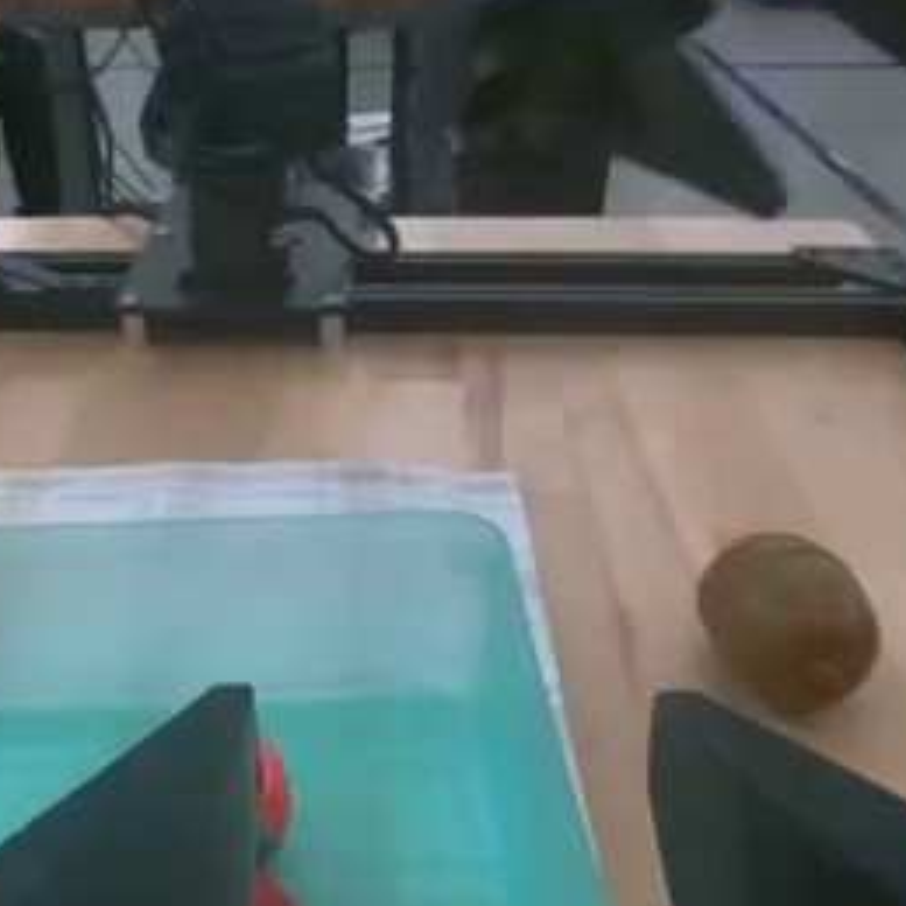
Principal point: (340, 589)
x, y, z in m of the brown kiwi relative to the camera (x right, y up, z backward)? (0.143, -0.010, -0.359)
